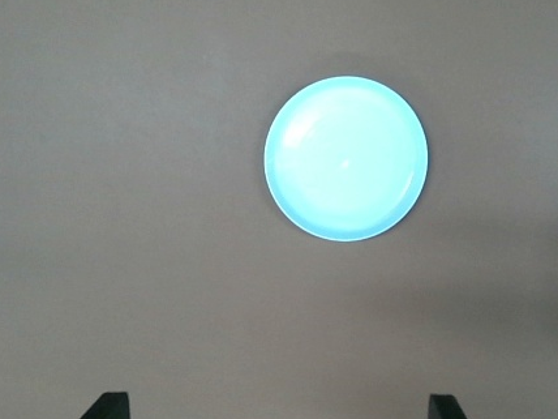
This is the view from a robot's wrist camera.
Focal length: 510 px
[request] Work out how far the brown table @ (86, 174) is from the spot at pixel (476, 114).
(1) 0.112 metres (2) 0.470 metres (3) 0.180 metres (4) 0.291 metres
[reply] 2
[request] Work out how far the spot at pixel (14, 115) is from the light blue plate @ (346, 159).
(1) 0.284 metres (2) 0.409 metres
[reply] 2
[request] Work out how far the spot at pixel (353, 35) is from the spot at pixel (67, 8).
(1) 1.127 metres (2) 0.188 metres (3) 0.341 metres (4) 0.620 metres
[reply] 3
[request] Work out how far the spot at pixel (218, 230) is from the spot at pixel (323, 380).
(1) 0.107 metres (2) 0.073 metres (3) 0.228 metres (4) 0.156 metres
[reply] 3
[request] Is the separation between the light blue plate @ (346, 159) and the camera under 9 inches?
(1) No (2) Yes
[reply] 1
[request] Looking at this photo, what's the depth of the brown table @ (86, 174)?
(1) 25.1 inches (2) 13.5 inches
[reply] 1
